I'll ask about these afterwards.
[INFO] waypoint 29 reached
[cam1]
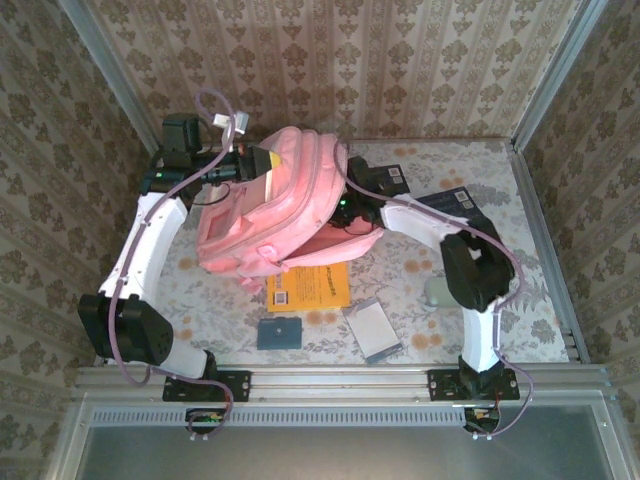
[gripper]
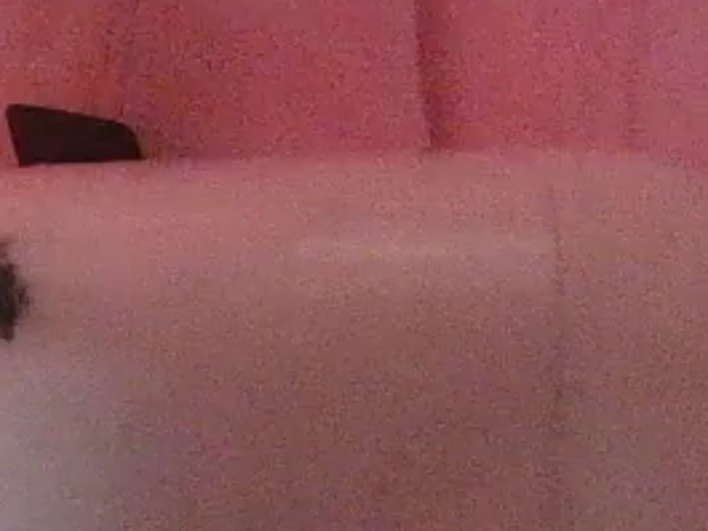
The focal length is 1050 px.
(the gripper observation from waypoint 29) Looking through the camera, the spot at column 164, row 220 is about 52 mm away.
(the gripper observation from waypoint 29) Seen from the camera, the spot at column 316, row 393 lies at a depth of 51 mm.
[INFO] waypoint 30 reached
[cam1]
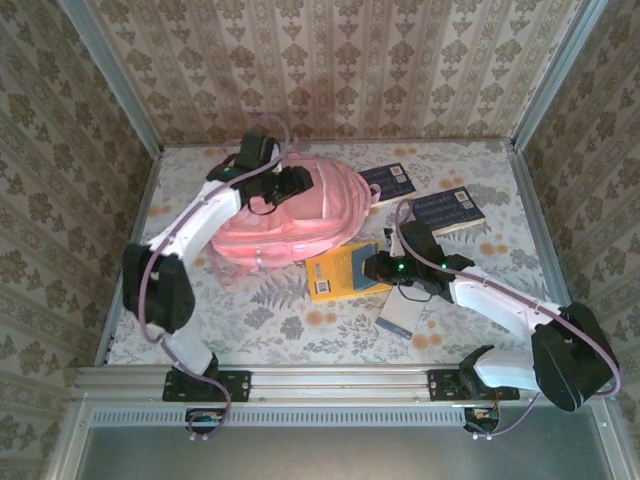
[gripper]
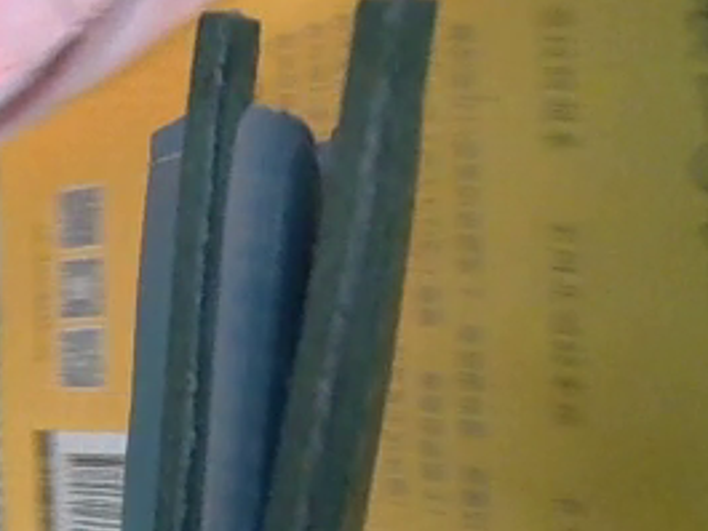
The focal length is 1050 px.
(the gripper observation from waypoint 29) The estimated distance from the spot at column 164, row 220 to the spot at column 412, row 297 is 13 mm.
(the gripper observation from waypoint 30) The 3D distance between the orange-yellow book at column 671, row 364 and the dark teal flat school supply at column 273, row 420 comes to 106 mm.
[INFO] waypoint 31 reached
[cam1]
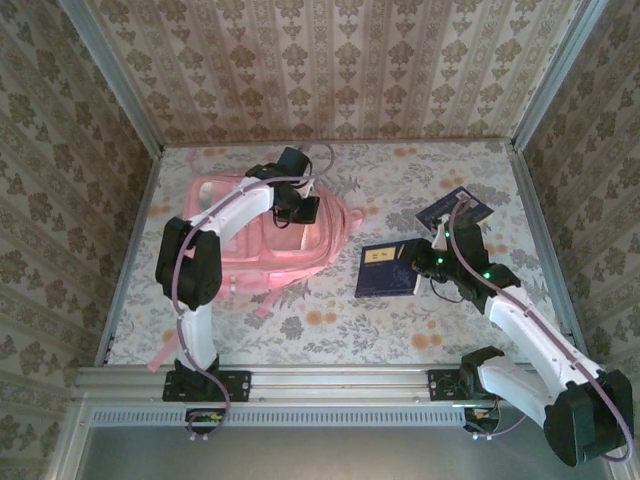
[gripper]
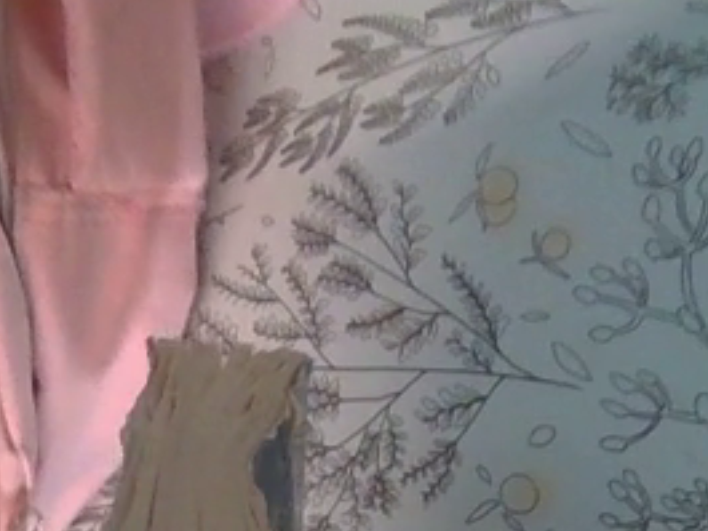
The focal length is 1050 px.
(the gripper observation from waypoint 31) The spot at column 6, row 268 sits 254 mm from the camera.
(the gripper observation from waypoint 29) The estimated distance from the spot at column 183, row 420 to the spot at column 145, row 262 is 8 mm.
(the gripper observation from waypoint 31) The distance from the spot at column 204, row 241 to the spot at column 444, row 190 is 79 mm.
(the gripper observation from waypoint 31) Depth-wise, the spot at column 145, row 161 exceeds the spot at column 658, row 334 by 51 mm.
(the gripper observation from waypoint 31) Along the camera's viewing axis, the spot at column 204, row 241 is 301 mm out.
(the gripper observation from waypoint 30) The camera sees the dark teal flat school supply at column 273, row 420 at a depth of 61 mm.
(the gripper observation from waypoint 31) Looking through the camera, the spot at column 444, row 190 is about 256 mm away.
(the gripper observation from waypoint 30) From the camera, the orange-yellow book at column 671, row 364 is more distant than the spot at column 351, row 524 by 95 mm.
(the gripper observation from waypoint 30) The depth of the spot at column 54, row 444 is 221 mm.
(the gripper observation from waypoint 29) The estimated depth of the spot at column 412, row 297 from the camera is 51 mm.
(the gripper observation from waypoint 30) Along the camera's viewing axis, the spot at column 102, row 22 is 190 mm out.
